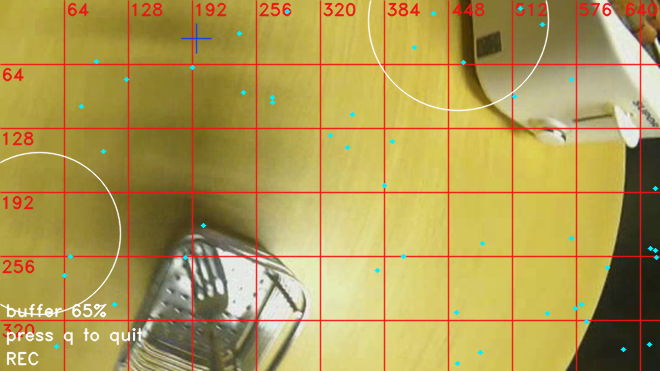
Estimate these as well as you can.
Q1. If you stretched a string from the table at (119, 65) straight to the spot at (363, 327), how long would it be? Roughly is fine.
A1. around 11 inches

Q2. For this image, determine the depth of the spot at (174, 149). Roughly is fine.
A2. around 11 inches

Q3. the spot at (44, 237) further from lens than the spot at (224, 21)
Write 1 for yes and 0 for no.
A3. 0

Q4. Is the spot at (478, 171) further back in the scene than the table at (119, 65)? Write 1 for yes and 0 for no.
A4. 1

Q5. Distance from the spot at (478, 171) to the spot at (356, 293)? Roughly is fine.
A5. around 6 inches

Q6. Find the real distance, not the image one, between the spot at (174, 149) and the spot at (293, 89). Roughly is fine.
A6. around 4 inches

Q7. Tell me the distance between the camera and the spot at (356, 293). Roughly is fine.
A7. around 11 inches

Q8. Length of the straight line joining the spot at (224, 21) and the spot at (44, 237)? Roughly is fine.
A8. around 9 inches

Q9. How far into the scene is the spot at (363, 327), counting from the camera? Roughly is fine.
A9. around 11 inches

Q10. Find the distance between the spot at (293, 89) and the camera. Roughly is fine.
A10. around 11 inches

